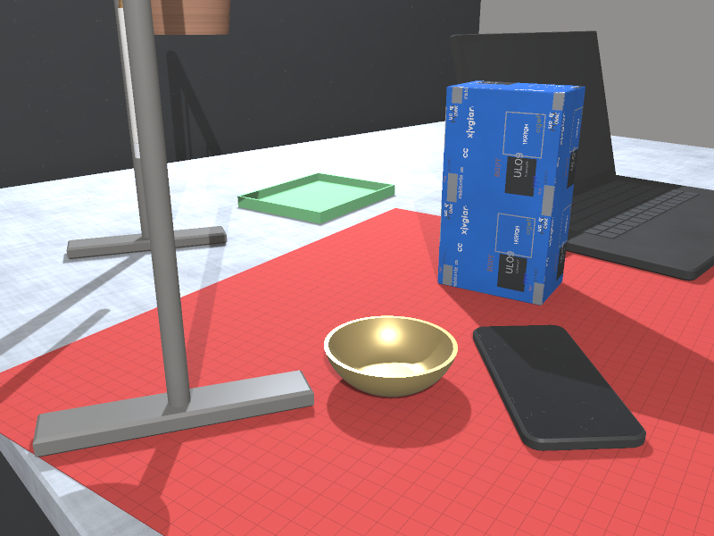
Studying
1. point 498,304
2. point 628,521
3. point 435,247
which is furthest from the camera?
point 435,247

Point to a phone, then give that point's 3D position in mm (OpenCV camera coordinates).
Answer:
(555, 390), at (126, 78, 420)

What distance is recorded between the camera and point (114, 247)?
2.235 ft

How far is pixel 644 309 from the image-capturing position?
0.558 m

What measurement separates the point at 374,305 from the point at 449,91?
0.189 metres

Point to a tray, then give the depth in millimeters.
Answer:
(316, 196), 898 millimeters

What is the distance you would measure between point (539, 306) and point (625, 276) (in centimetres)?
12.2

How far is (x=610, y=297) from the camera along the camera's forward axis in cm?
58.2

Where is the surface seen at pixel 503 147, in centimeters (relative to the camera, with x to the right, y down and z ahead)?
(11.9, -9.8, 53.9)

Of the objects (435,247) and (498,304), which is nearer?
(498,304)

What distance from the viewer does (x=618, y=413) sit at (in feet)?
1.300

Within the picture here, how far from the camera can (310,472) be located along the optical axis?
357mm

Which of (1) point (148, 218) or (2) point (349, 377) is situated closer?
(1) point (148, 218)

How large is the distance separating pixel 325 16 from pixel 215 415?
1037mm

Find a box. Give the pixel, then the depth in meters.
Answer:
(508, 187), 0.547 meters

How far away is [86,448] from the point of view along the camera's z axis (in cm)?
37.6

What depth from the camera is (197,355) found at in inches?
18.95

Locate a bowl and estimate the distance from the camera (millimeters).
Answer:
(390, 354), 470 millimeters

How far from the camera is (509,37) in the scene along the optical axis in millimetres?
795

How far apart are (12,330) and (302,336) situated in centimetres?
22.9

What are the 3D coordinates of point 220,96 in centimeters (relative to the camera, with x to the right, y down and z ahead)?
(-23.8, -29.9, 115.4)
